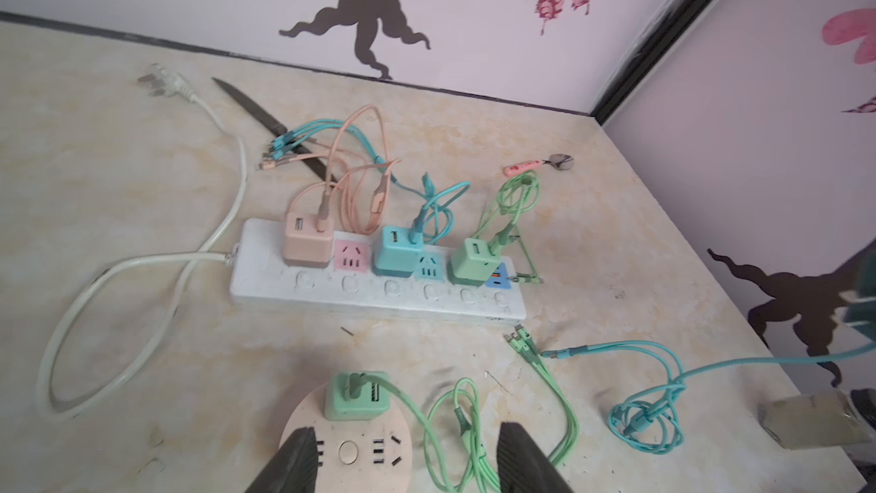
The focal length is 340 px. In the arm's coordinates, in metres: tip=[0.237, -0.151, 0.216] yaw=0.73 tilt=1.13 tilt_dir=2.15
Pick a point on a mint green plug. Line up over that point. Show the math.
Mint green plug: at (357, 401)
Where the gripper would land: (323, 491)
Offset right in the picture ≈ 0.011 m
Offset up in the picture ≈ 0.045 m
Picture right, in the arm's axes = (cos(yaw), sin(yaw)) = (cos(0.73), sin(0.73)) = (0.745, 0.667)
Picture up, in the arm's axes = (-sin(yaw), cos(yaw)) = (-0.667, 0.745)
Move = offset right · picture right + offset up · picture up = 0.011 · (0.745, 0.667) + 0.045 · (-0.667, 0.745) = (-0.022, 0.041) m
Target = tip + move = (0.237, -0.151) + (-0.022, 0.041) = (0.215, -0.110) m
Distance to move = √((-0.022)² + 0.041²) = 0.047 m
Lined up before moving (within 0.02 m)? 0.047 ≥ 0.02, so no
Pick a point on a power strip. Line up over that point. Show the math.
Power strip: at (340, 287)
Where the gripper would land: (323, 491)
Offset right in the picture ≈ -0.005 m (measured parallel to the ground, though from here the point appears right of the landing spot)
Offset up in the picture ≈ 0.149 m
Picture right, in the arm's axes = (cos(yaw), sin(yaw)) = (cos(0.73), sin(0.73)) = (0.745, 0.667)
Picture up, in the arm's axes = (-sin(yaw), cos(yaw)) = (-0.667, 0.745)
Move = offset right · picture right + offset up · picture up = -0.005 · (0.745, 0.667) + 0.149 · (-0.667, 0.745) = (-0.103, 0.108) m
Target = tip + move = (0.237, -0.151) + (-0.103, 0.108) = (0.134, -0.043) m
Distance to move = √((-0.103)² + 0.108²) = 0.149 m
Lined up before moving (within 0.02 m)? 0.149 ≥ 0.02, so no
